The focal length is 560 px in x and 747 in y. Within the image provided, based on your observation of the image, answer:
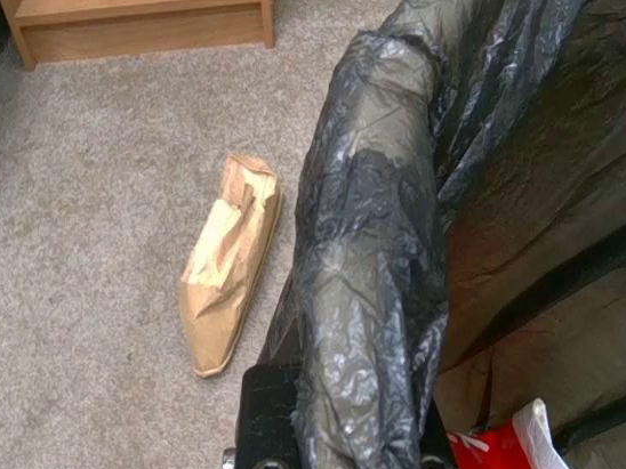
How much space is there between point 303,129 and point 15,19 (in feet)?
1.520

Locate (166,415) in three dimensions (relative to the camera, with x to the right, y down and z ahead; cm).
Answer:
(-14.7, 13.6, 54.5)

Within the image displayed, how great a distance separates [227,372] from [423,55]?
452mm

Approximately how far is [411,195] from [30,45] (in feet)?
2.939

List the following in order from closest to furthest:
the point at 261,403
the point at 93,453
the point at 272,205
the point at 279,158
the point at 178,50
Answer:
1. the point at 261,403
2. the point at 93,453
3. the point at 272,205
4. the point at 279,158
5. the point at 178,50

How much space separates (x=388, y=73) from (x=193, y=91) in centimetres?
70.2

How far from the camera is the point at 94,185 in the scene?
72.1 centimetres

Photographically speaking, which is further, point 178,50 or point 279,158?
point 178,50

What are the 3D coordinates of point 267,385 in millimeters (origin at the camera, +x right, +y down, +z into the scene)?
(-11, 27, 131)

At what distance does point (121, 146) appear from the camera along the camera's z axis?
0.760m

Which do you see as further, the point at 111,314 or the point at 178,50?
the point at 178,50

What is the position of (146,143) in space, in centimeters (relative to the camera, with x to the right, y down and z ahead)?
(-22.5, -9.3, 76.1)

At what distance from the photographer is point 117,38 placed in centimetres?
86.7

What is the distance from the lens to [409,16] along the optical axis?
161 millimetres

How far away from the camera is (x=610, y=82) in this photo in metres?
0.209

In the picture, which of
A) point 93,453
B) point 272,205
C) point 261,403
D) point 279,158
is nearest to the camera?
point 261,403

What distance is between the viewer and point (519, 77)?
183 millimetres

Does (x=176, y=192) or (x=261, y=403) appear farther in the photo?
(x=176, y=192)

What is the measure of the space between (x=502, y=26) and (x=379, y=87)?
0.173 ft

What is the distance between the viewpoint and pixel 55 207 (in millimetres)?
703

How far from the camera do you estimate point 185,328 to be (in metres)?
0.556

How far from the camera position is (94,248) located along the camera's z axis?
665 mm

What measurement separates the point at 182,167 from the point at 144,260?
0.124 metres
